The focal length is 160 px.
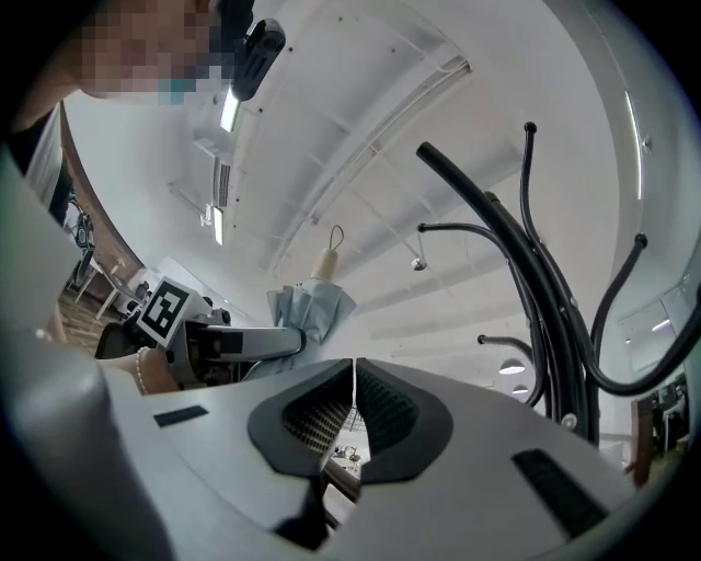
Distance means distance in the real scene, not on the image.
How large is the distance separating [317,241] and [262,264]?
2.13 metres

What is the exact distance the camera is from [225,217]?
97.58 inches

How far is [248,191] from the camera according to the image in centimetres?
246.9

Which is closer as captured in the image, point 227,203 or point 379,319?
point 227,203

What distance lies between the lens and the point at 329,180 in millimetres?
2032

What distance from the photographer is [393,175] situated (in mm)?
1858

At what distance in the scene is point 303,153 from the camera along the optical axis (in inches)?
72.30

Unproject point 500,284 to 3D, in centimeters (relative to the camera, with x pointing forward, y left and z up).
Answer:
(252.5, -276.6, -9.4)

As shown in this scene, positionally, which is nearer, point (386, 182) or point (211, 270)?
point (386, 182)

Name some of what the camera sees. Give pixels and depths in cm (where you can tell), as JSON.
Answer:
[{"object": "umbrella", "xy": [311, 307], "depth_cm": 16.7}, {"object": "stand", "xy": [548, 295]}]

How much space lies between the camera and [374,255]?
9.790ft

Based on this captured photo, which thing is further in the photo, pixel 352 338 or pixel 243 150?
pixel 352 338

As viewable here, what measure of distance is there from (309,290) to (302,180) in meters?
2.56

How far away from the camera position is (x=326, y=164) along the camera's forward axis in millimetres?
1881

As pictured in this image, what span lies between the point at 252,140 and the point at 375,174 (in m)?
1.83

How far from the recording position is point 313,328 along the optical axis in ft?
0.54

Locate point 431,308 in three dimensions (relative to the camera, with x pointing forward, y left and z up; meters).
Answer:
(3.657, -1.825, -0.686)

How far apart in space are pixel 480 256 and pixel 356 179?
234.3 cm
